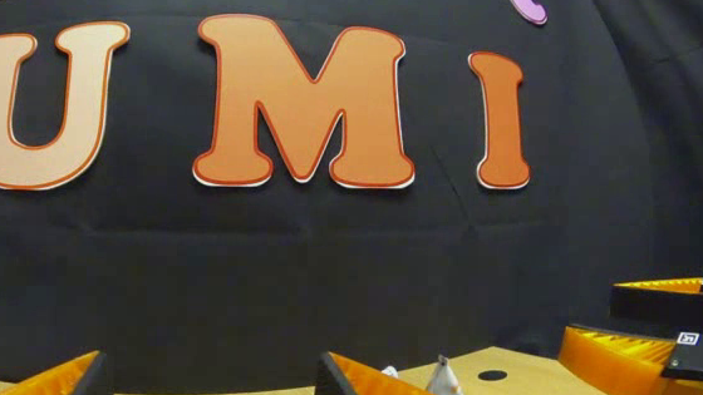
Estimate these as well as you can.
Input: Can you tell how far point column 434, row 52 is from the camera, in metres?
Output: 0.746 meters from the camera.
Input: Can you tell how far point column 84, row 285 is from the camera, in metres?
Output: 0.482 meters from the camera.
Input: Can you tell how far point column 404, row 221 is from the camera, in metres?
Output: 0.696 meters from the camera.
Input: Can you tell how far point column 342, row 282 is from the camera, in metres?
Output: 0.645 meters from the camera.
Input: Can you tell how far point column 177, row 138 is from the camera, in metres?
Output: 0.546 meters from the camera.
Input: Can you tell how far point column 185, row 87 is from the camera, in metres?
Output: 0.555 meters from the camera.
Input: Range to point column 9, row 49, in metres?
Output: Looks like 0.433 meters.
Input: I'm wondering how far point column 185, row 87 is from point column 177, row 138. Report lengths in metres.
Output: My estimate is 0.095 meters.
